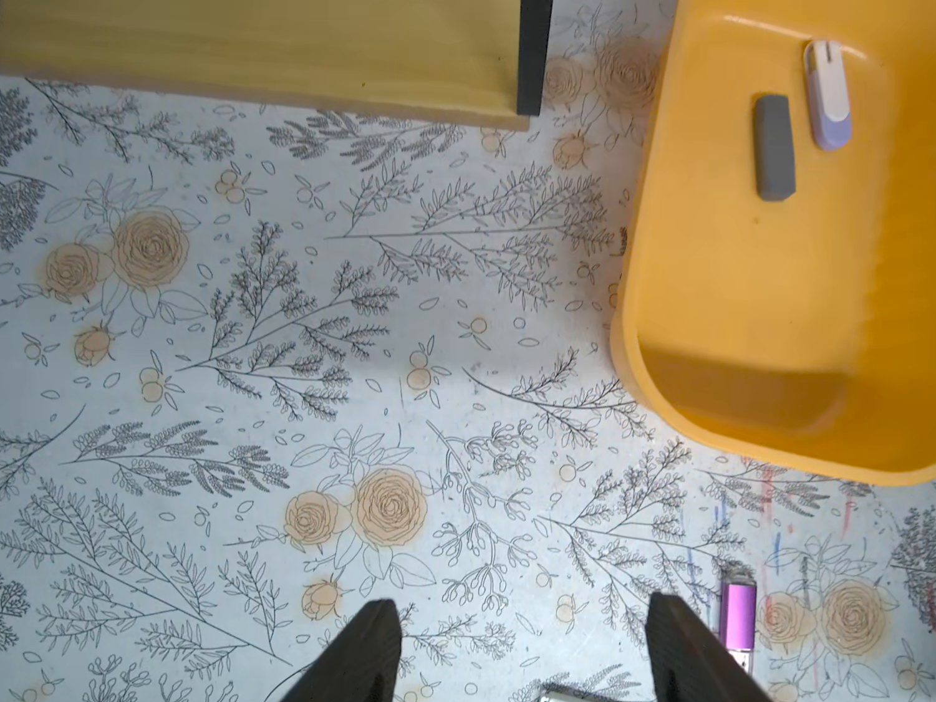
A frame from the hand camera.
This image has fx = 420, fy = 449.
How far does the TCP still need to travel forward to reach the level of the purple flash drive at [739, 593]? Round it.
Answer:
9 cm
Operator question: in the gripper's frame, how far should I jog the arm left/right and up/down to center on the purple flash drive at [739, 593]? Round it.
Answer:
right 12 cm / down 11 cm
